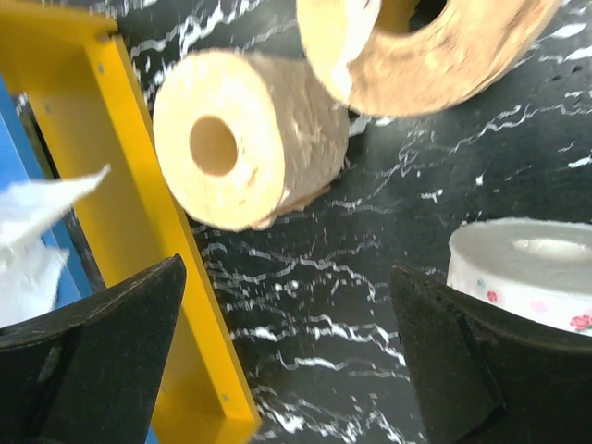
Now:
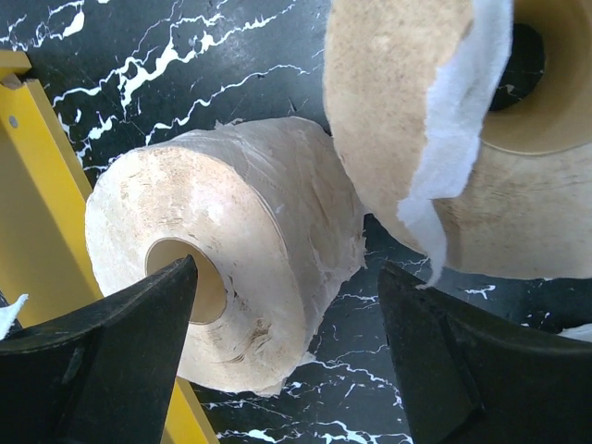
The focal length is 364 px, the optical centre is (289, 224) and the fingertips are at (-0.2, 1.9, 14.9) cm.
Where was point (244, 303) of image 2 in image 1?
[248, 156]
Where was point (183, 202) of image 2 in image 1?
[216, 88]
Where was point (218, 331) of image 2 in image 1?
[231, 180]
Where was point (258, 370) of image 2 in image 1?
[254, 207]
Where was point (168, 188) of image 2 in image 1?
[208, 80]
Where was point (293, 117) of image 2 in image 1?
[299, 59]
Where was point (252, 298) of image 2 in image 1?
[253, 151]
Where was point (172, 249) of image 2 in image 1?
[208, 123]
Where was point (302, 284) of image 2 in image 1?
[285, 140]
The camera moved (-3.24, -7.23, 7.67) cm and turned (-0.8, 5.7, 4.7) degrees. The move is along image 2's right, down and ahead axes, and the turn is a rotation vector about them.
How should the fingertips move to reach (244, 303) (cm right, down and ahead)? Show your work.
Match in image 1: (248, 156)
Lens distortion: small
With the camera's turn undone = (248, 156) rotated by (0.8, -5.7, -4.7) degrees = (205, 155)
Disparity in y = 155 - 303 = -148 px
Pixels from centre = 155 - 224 = -69 px
Depth = (focal length × move down - pixels from centre × move ahead) / disparity = (364 × (-7.23) - (-69) × 7.67) / (-148) = (-2631.72 - (-529.23)) / (-148) = -2102.49 / (-148) = 14.2 cm
Right of the camera = (x - centre x) × depth / focal length = (244 - 289) × 14.2 / 364 = -1.8 cm
Down from the camera = (y - centre y) × depth / focal length = (303 - 224) × 14.2 / 364 = 3.1 cm
Offset = (right, down, depth) - fingertips = (-1.8, 3.1, 14.2) - (-0.2, 1.9, 14.9) = (-1.6, 1.2, -0.7) cm
Is that point where the fingertips would close? yes
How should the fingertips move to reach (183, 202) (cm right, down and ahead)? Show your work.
Match in image 1: (216, 88)
Lens distortion: small
With the camera's turn undone = (216, 88) rotated by (0.8, -5.7, -4.7) degrees = (165, 87)
Disparity in y = 87 - 202 = -115 px
Pixels from centre = 87 - 224 = -137 px
Depth = (focal length × move down - pixels from centre × move ahead) / disparity = (364 × (-7.23) - (-137) × 7.67) / (-115) = (-2631.72 - (-1050.79)) / (-115) = -1580.93 / (-115) = 13.7 cm
Right of the camera = (x - centre x) × depth / focal length = (183 - 289) × 13.7 / 364 = -4.0 cm
Down from the camera = (y - centre y) × depth / focal length = (202 - 224) × 13.7 / 364 = -0.8 cm
Offset = (right, down, depth) - fingertips = (-4.0, -0.8, 13.7) - (-0.2, 1.9, 14.9) = (-3.8, -2.7, -1.2) cm
Is that point where the fingertips would close? no
